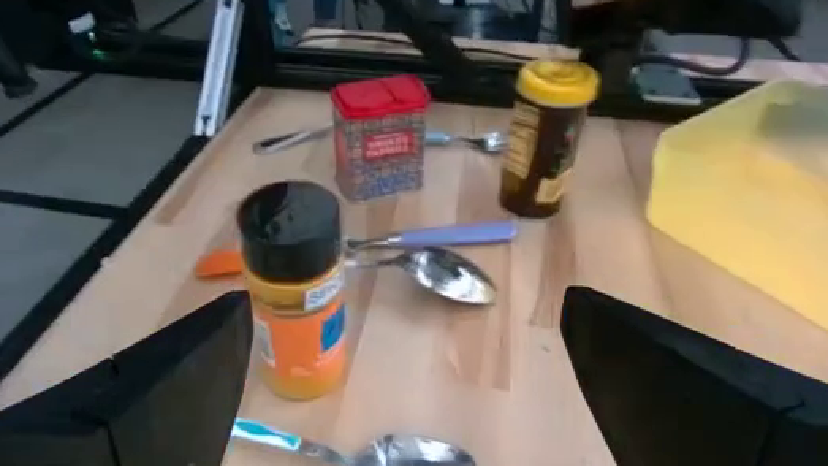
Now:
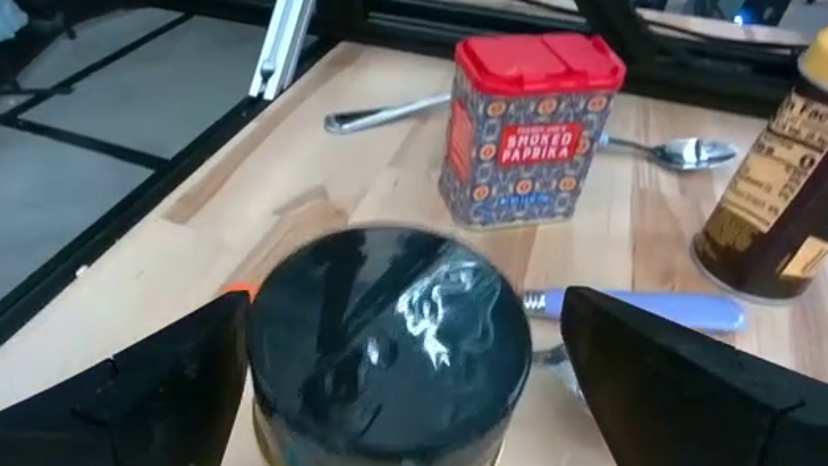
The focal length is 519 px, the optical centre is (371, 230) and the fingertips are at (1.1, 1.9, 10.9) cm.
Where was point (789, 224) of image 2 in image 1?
[532, 172]
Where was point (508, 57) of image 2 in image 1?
[360, 95]
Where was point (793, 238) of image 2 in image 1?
[536, 180]
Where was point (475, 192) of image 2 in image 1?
[355, 179]
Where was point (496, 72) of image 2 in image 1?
[352, 104]
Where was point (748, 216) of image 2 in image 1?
[515, 171]
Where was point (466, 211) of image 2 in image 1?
[351, 192]
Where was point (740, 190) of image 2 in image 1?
[509, 157]
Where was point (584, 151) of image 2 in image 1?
[418, 146]
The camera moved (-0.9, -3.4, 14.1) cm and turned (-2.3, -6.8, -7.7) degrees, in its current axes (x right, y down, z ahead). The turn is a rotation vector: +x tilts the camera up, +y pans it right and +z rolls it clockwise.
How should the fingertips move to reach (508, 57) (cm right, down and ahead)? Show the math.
In image 1: (360, 95)
Lens distortion: small
With the camera's turn undone = (360, 95) rotated by (2.3, 6.8, 7.7) degrees = (442, 75)
Disparity in x = 442 − 508 = -66 px
Pixels from centre = 442 − 371 = 71 px
Depth = (focal length × move right − pixels from centre × move ahead) / disparity = (519 × (-0.9) − 71 × 14.1) / (-66) = (-467.1 − 1001.1) / (-66) = -1468.2 / (-66) = 22.2 cm
Right of the camera = (x − centre x) × depth / focal length = (508 − 371) × 22.2 / 519 = 5.9 cm
Down from the camera = (y − centre y) × depth / focal length = (57 − 230) × 22.2 / 519 = -7.4 cm
Offset = (right, down, depth) − fingertips = (5.9, -7.4, 22.2) − (1.1, 1.9, 10.9) = (4.8, -9.3, 11.3) cm
Would the fingertips close on that exact spot? no
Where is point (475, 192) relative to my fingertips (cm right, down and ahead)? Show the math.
In image 1: (355, 179)
Lens distortion: small
With the camera's turn undone = (355, 179) rotated by (2.3, 6.8, 7.7) degrees = (425, 160)
Disparity in x = 425 − 475 = -50 px
Pixels from centre = 425 − 371 = 54 px
Depth = (focal length × move right − pixels from centre × move ahead) / disparity = (519 × (-0.9) − 54 × 14.1) / (-50) = (-467.1 − 761.4) / (-50) = -1228.5 / (-50) = 24.6 cm
Right of the camera = (x − centre x) × depth / focal length = (475 − 371) × 24.6 / 519 = 4.9 cm
Down from the camera = (y − centre y) × depth / focal length = (192 − 230) × 24.6 / 519 = -1.8 cm
Offset = (right, down, depth) − fingertips = (4.9, -1.8, 24.6) − (1.1, 1.9, 10.9) = (3.8, -3.7, 13.7) cm
Would the fingertips close on that exact spot? no
